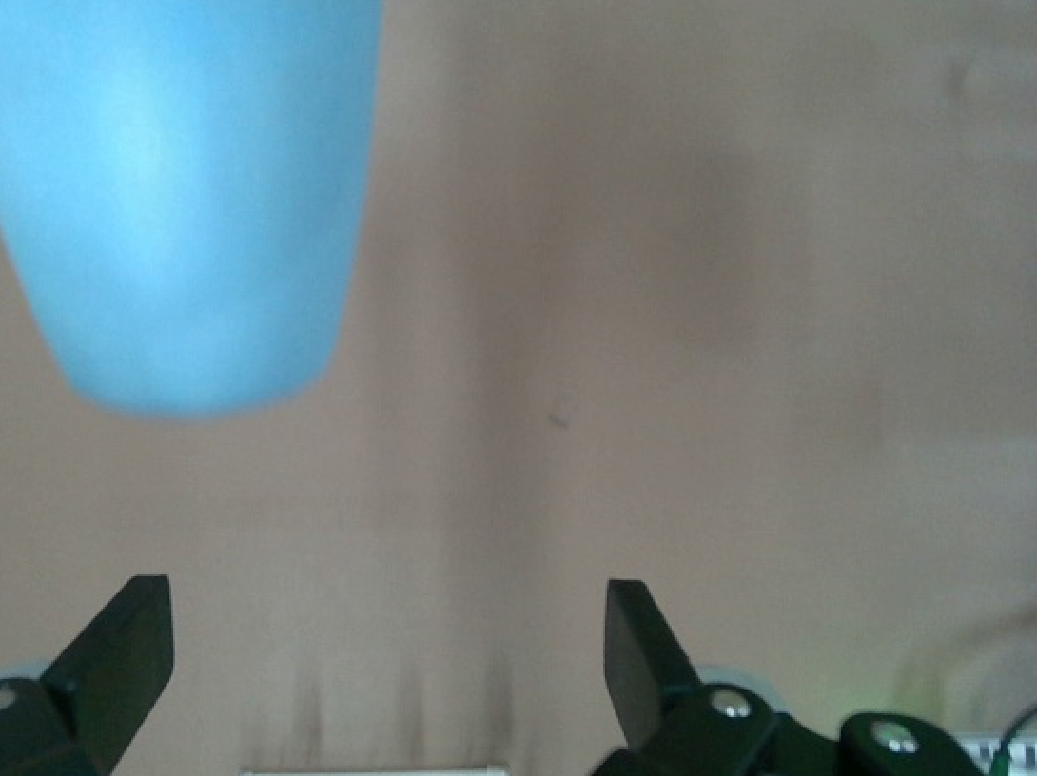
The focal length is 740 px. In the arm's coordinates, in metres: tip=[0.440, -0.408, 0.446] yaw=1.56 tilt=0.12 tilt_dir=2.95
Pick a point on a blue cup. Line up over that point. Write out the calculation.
Blue cup: pixel (158, 40)
Spot straight below the gripper: (411, 438)
Gap right in the image ≈ -0.045 m
Gap up in the image ≈ 0.128 m
Image right, in the arm's axes = (cos(yaw), sin(yaw)) = (cos(1.56), sin(1.56)) = (0.011, 1.000)
Image up, in the arm's axes = (-sin(yaw), cos(yaw)) = (-1.000, 0.011)
Move = gap right × image right + gap up × image up = -0.045 × (0.011, 1.000) + 0.128 × (-1.000, 0.011) = (-0.128, -0.044) m
New position = tip + move = (0.440, -0.408) + (-0.128, -0.044) = (0.312, -0.452) m
Distance to move = √((-0.128)² + (-0.044)²) = 0.135 m
Lined up before the move (within 0.02 m)? 0.135 ≥ 0.02, so no
